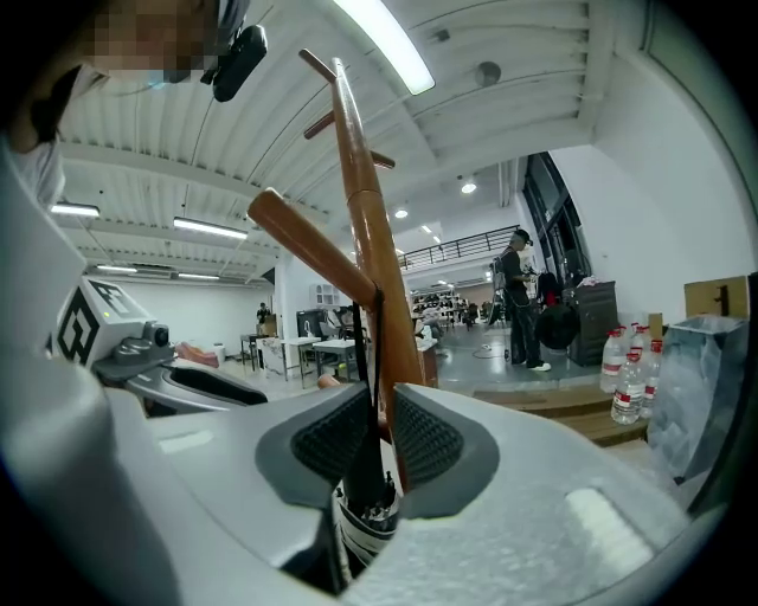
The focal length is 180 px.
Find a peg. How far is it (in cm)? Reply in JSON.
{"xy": [314, 249], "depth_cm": 8.4}
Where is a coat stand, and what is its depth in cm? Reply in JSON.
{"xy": [367, 225], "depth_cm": 12.9}
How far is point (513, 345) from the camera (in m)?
1.899
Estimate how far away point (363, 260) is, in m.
0.128
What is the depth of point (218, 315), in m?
3.992
